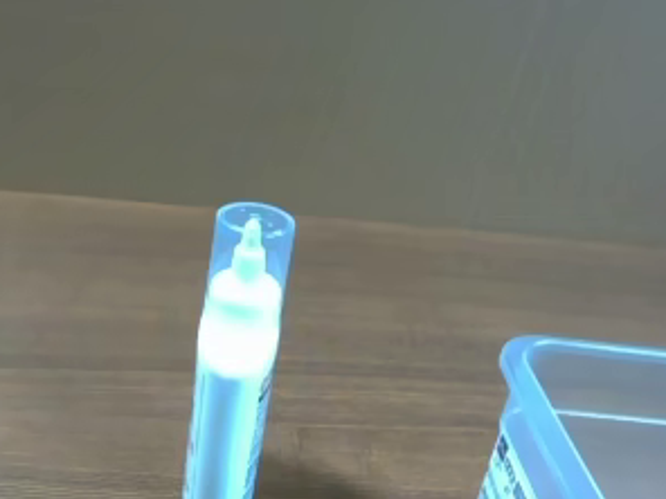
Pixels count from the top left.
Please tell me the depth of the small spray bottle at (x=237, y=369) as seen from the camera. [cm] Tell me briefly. The small spray bottle at (x=237, y=369) sits 26.5 centimeters from the camera.
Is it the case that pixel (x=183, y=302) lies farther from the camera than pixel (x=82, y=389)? Yes
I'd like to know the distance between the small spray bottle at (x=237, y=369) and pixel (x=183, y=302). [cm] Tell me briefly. Measured in 3D, the distance from the small spray bottle at (x=237, y=369) to pixel (x=183, y=302) is 22.3 centimeters.
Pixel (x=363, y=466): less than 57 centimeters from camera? Yes
